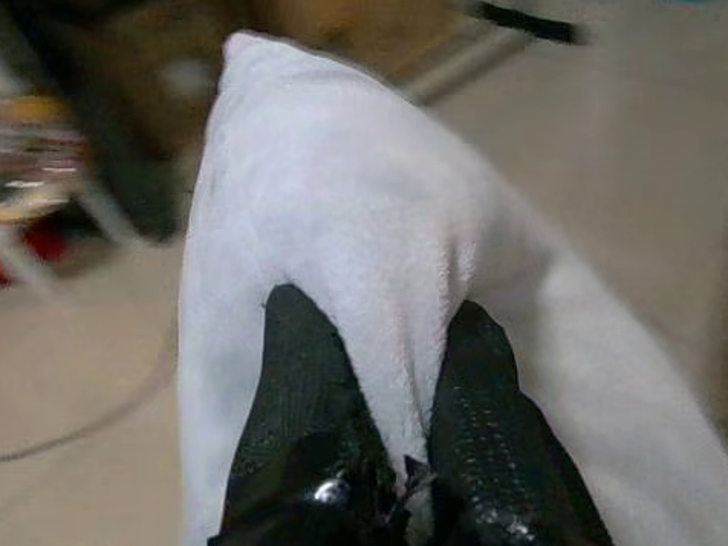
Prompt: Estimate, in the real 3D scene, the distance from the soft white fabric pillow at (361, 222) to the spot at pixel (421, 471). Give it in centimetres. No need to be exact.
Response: The segment joining the soft white fabric pillow at (361, 222) and the spot at pixel (421, 471) has a length of 3 cm.

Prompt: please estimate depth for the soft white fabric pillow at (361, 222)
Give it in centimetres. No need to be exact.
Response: The soft white fabric pillow at (361, 222) appears at a camera distance of 8 cm.

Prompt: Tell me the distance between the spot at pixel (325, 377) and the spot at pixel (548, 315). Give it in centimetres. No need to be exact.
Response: The estimated distance from the spot at pixel (548, 315) to the spot at pixel (325, 377) is 7 cm.

